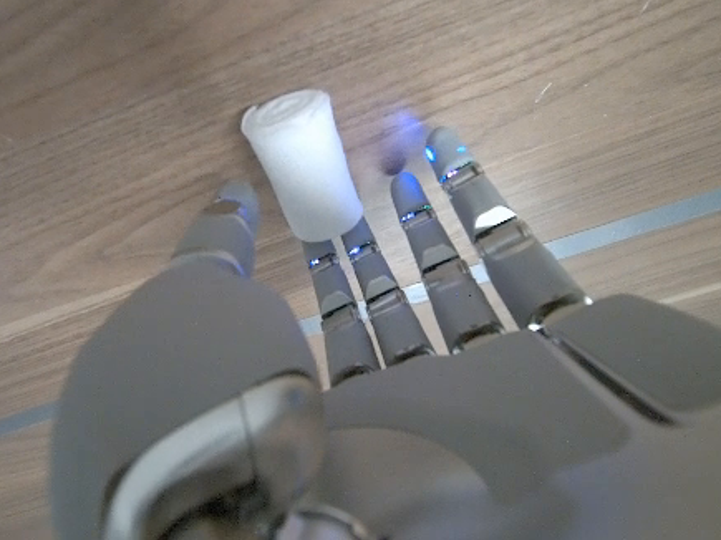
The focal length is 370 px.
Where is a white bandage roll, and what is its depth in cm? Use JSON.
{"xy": [289, 126], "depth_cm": 13.0}
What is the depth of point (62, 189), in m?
0.164
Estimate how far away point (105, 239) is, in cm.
18.2
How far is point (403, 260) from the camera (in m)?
0.218
